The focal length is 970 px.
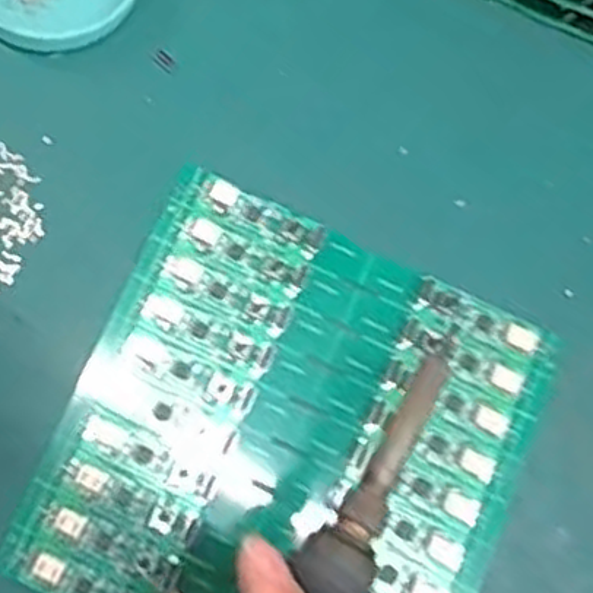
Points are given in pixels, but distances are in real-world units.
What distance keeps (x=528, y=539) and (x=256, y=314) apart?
0.107 m

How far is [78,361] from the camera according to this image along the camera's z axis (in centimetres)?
30.1

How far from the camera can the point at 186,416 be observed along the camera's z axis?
30.5 centimetres

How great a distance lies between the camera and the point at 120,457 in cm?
29.9

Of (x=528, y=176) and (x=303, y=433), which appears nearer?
(x=303, y=433)

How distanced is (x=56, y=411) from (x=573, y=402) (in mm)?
164

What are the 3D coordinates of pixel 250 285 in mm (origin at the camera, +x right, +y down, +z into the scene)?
(-15, -4, 315)

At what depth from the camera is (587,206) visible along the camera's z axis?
1.135 ft

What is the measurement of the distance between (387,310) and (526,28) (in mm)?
117

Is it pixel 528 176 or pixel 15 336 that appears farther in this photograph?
pixel 528 176

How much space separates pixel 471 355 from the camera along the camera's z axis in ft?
1.071

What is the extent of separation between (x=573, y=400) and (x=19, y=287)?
18.0 cm

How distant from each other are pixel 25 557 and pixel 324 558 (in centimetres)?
9.3

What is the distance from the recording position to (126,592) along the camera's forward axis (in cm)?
29.4

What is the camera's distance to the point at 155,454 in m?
0.301

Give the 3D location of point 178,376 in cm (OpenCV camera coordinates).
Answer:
(-3.8, 2.5, 30.7)

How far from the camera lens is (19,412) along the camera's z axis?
29.5 centimetres

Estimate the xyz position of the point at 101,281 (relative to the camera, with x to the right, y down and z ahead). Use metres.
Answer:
(-0.063, -0.005, 0.307)

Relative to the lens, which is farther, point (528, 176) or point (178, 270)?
point (528, 176)

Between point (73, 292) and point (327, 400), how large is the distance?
87 mm

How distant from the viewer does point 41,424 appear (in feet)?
0.972
